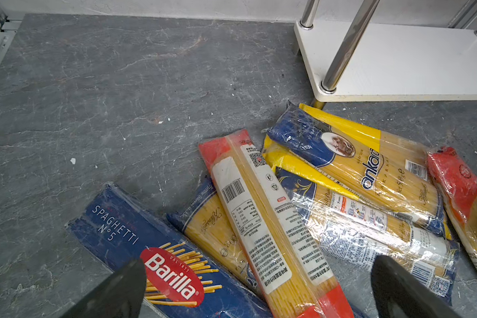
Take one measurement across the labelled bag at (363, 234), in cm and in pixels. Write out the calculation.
Actual size ~ 7.6 cm
Opposite edges: (352, 263), (374, 209)
Size in the image = sqrt((374 - 352)**2 + (263 - 209)**2) = 58 px
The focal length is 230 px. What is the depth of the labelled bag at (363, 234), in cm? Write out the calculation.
Distance = focal length * actual size / size in the image = 230 * 7.6 / 58 = 30.1 cm
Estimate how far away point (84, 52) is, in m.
0.440
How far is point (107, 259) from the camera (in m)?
0.255
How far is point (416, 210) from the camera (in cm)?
32.7
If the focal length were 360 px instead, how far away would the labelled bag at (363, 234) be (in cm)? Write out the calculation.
Distance = focal length * actual size / size in the image = 360 * 7.6 / 58 = 47.2 cm
